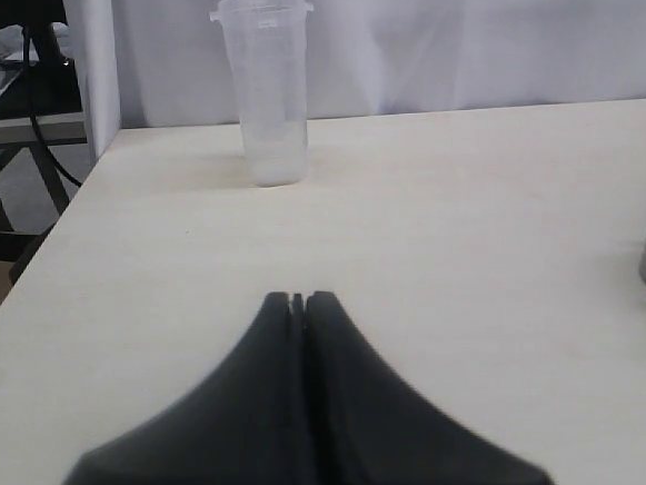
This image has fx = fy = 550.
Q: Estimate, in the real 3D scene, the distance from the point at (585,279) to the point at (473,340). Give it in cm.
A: 11.0 centimetres or so.
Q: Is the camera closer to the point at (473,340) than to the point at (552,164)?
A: Yes.
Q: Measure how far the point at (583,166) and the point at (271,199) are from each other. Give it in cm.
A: Approximately 30.8 centimetres.
